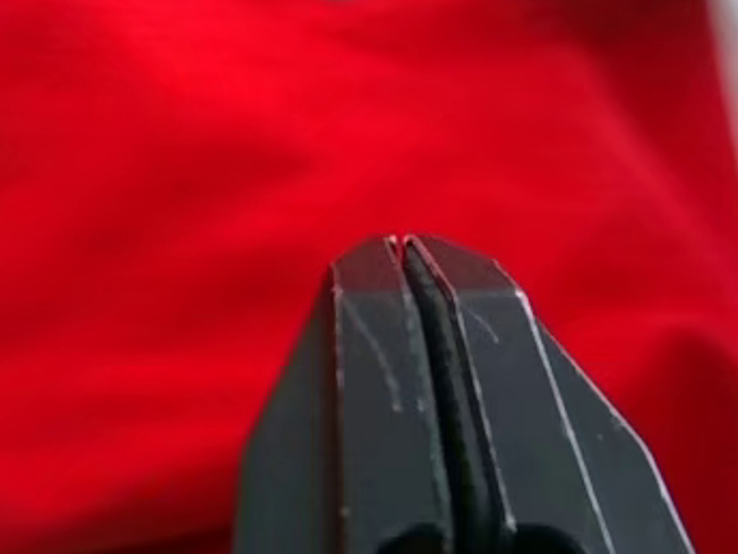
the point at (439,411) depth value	0.068 metres.
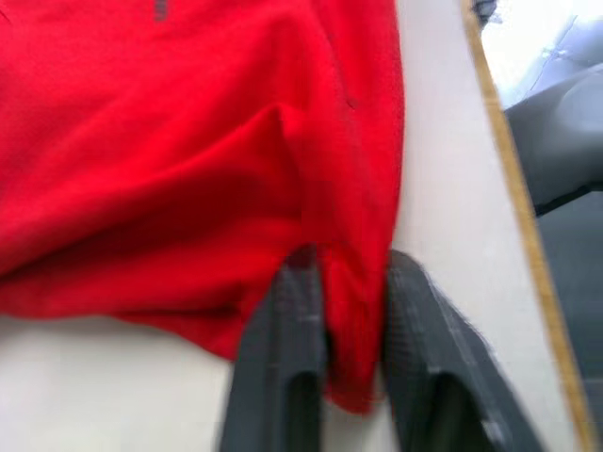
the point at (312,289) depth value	0.069 metres.
